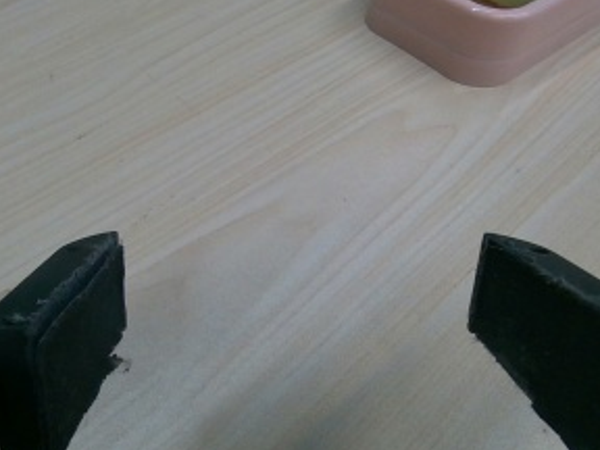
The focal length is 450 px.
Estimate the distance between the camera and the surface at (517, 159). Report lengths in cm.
19.3
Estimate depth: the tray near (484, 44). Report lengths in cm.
20.2
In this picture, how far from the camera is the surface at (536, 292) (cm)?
8.3
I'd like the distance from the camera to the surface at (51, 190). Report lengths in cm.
18.1
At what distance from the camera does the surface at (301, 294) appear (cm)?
15.7
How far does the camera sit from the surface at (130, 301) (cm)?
15.4
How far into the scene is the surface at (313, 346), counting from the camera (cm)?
14.7
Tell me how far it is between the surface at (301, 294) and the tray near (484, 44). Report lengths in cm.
13.6
